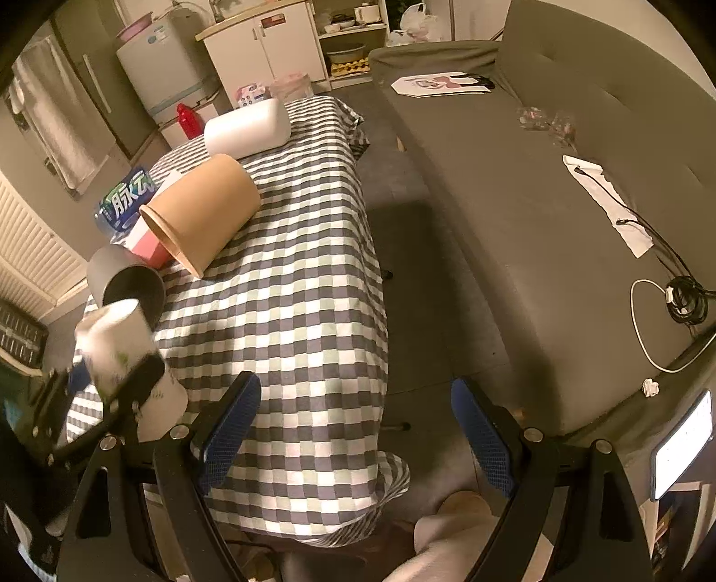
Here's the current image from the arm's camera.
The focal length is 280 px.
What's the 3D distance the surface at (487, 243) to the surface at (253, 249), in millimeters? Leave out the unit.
393
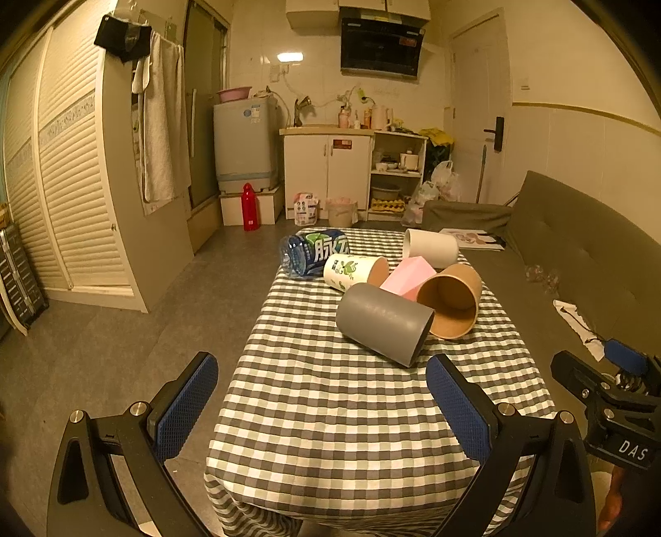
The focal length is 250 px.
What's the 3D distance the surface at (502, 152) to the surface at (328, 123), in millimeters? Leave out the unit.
1522
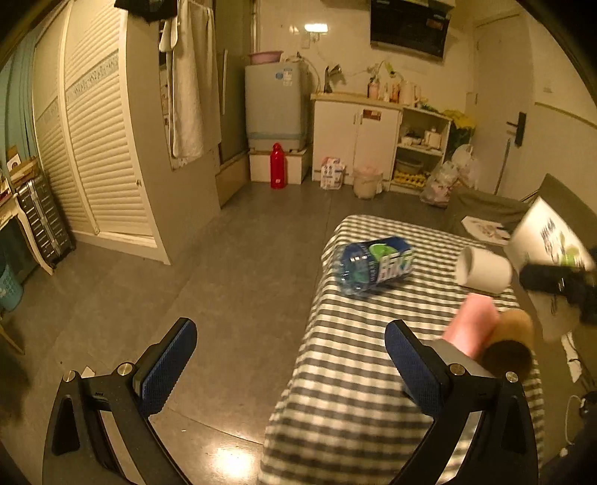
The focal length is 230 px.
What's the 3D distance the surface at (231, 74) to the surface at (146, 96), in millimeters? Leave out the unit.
937
